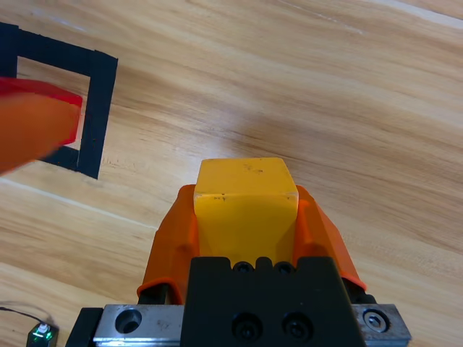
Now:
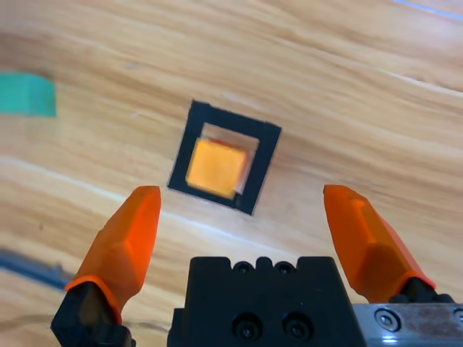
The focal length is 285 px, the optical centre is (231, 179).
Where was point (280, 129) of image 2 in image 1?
[116, 61]
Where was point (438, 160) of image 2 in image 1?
[330, 100]
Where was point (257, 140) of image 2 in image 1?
[88, 78]
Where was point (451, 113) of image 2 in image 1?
[348, 29]
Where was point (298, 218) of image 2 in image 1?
[152, 181]
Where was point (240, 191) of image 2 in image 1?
[77, 148]
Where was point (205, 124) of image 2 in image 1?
[19, 59]
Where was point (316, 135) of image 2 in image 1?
[163, 68]
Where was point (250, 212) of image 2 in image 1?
[96, 176]
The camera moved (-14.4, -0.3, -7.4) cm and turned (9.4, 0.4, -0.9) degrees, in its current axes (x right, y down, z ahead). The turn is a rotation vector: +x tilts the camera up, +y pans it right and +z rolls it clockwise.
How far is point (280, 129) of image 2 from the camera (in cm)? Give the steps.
Match in image 1: (116, 61)
Lens distortion: small
Without the rotation = (116, 61) rotated by (-9.4, -0.4, 0.9) degrees = (121, 111)
Shift in x = 121 - 280 = -159 px
Pixels from centre = 121 - 231 = -110 px
Depth = (focal length * move right - pixels from centre * move ahead) / shift = (285 * (-14.4) - (-110) * (-7.4)) / (-159) = (-4104 - 814) / (-159) = -4918 / (-159) = 30.9 cm
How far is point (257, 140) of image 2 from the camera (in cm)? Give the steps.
Match in image 1: (88, 78)
Lens distortion: small
Without the rotation = (88, 78) rotated by (-9.4, -0.4, 0.9) degrees = (93, 126)
Shift in x = 93 - 257 = -164 px
Pixels from centre = 93 - 231 = -138 px
Depth = (focal length * move right - pixels from centre * move ahead) / shift = (285 * (-14.4) - (-138) * (-7.4)) / (-164) = (-4104 - 1021.2) / (-164) = -5125.2 / (-164) = 31.3 cm
